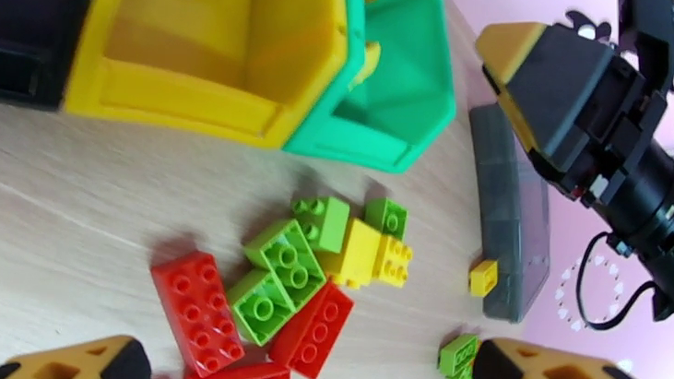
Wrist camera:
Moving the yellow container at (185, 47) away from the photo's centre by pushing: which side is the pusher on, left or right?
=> right
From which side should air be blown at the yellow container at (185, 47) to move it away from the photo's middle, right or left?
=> right
